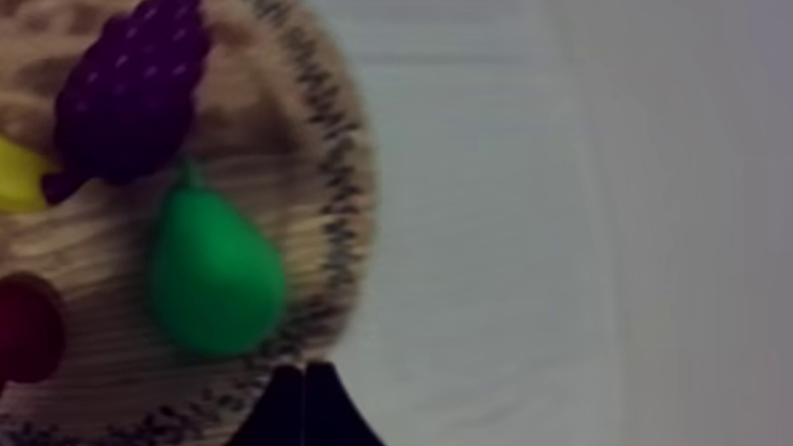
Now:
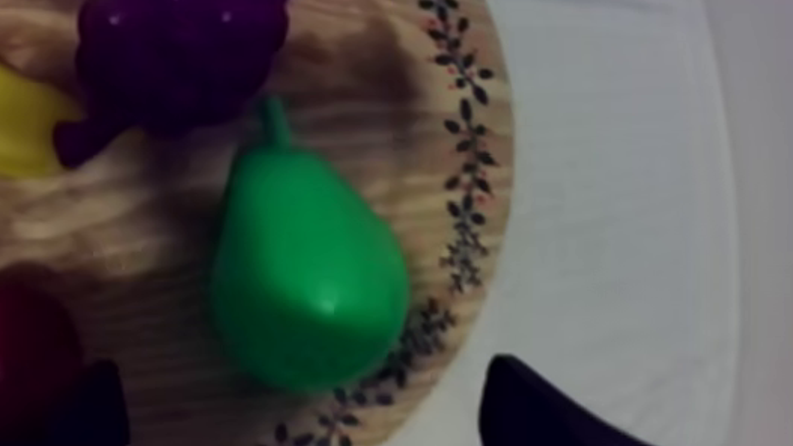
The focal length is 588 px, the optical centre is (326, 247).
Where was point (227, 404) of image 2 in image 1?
[165, 374]
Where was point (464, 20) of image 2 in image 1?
[335, 87]
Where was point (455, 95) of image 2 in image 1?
[327, 144]
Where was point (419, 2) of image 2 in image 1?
[296, 78]
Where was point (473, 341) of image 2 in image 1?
[354, 326]
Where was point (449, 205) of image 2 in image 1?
[324, 225]
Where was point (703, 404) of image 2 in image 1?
[586, 388]
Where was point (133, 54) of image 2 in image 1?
[93, 128]
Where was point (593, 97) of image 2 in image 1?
[451, 136]
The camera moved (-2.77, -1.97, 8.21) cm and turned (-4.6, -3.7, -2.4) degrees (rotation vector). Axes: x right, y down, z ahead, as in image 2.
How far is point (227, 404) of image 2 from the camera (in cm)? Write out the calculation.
In image 1: (165, 374)
Lens distortion: small
With the camera's turn undone = (165, 374) rotated by (4.6, 3.7, 2.4) degrees = (203, 318)
Disparity in y = 318 - 404 = -86 px
Pixels from centre = 318 - 247 = 71 px
Depth = (focal length * move down - pixels from centre * move ahead) / disparity = (588 * (-1.97) - 71 * 8.21) / (-86) = (-1158.36 - 582.91) / (-86) = -1741.27 / (-86) = 20.2 cm
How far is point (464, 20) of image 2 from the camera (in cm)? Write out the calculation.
In image 1: (335, 87)
Lens distortion: too large to triangulate
Depth by eye ≈ 22.1 cm
